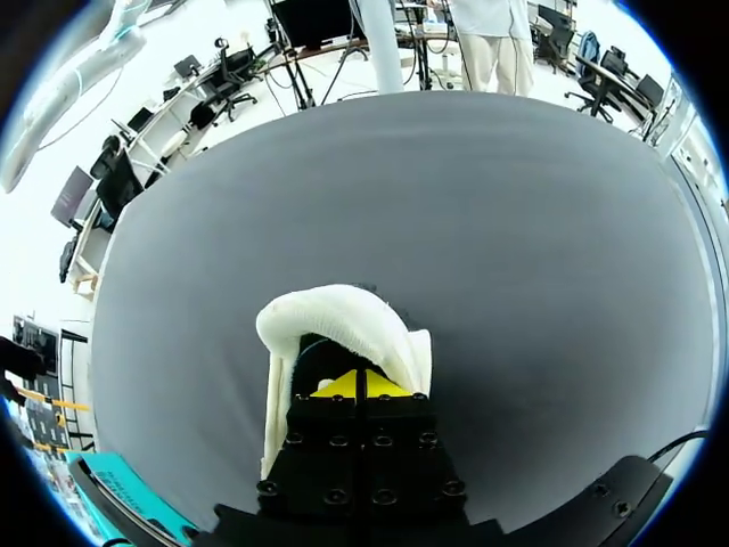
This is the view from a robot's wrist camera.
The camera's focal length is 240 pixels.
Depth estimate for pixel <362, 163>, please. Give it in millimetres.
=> Approximately 255mm.
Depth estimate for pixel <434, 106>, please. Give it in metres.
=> Approximately 0.277m.
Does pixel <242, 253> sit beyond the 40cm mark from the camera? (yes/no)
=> No.
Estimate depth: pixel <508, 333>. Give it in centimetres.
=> Approximately 16.2cm.
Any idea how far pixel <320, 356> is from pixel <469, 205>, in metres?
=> Approximately 0.191m.
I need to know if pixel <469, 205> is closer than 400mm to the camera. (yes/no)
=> Yes.
